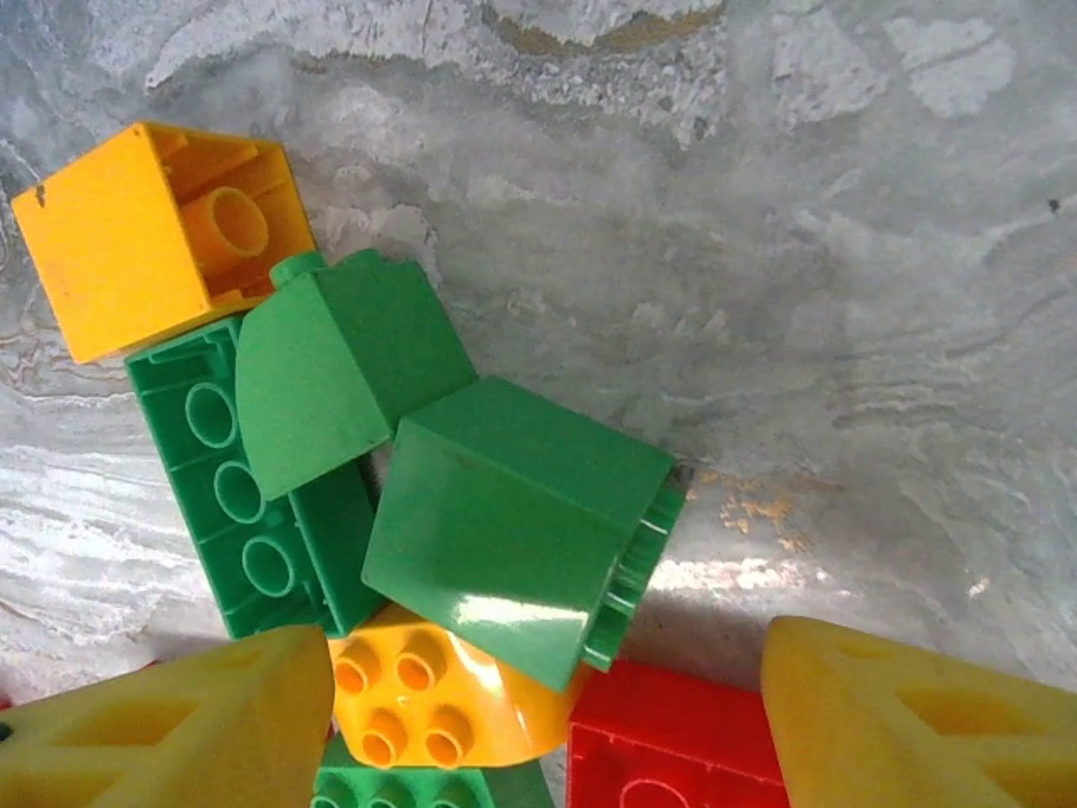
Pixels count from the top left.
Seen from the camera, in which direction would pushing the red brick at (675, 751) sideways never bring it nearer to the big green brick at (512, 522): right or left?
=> right
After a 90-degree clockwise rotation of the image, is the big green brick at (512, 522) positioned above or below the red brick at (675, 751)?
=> above
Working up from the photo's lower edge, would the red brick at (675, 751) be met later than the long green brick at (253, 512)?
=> no
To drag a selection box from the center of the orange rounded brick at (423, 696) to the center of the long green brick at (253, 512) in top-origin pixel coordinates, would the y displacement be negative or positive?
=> negative
